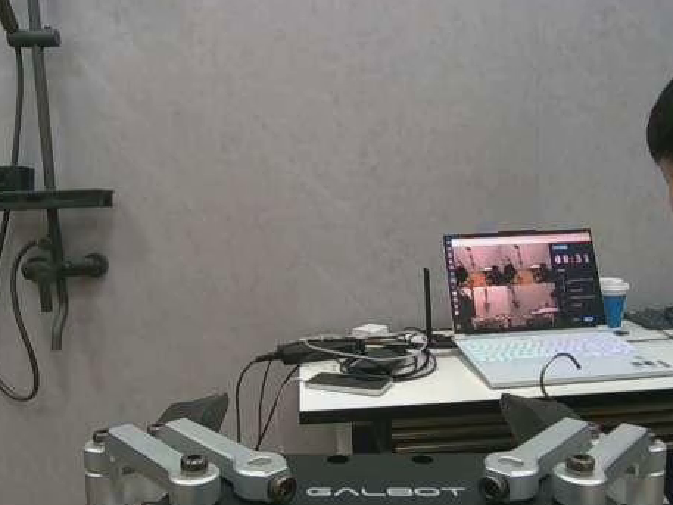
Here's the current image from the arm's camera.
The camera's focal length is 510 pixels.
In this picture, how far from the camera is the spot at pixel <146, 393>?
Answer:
1.24 metres
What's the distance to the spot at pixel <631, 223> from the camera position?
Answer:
1.29 metres
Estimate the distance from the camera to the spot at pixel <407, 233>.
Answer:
1.25 metres
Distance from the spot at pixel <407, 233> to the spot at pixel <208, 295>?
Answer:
0.50 metres
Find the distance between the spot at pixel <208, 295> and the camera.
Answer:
1.23 metres
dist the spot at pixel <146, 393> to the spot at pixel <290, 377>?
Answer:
0.36 metres
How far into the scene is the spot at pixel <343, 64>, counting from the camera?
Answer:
1.20 metres
